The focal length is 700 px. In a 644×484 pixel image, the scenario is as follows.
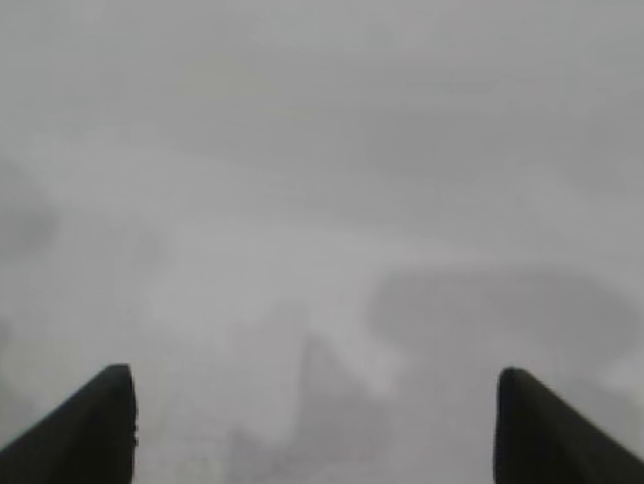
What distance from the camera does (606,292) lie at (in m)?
0.251

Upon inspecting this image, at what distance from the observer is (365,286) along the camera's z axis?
10.83 inches

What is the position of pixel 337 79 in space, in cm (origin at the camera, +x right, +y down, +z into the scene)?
(0.6, -6.9, 29.8)

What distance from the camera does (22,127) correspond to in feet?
1.104

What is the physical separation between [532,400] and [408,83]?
0.202 metres

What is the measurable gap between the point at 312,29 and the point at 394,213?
9.2 centimetres

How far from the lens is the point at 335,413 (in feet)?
0.879

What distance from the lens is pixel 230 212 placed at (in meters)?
0.298

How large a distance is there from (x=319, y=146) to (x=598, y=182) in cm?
10.9

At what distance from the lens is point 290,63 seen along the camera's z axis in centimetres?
30.5

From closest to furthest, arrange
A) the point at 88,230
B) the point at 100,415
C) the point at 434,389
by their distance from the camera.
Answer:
the point at 100,415
the point at 434,389
the point at 88,230

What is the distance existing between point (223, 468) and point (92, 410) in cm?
18.4

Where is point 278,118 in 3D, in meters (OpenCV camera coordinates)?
(-0.019, -0.053, 0.301)

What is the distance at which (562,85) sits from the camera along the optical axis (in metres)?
0.271

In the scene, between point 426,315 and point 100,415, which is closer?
point 100,415

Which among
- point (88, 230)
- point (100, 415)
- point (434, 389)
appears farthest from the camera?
point (88, 230)

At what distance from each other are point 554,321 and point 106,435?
18.8cm

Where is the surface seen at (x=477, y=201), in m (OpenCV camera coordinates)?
(0.060, -0.016, 0.271)

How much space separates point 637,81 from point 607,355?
0.102m

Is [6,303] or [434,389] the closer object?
[434,389]

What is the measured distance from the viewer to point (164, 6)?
330 mm

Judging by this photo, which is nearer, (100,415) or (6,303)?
(100,415)

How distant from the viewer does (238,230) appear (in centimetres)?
29.5
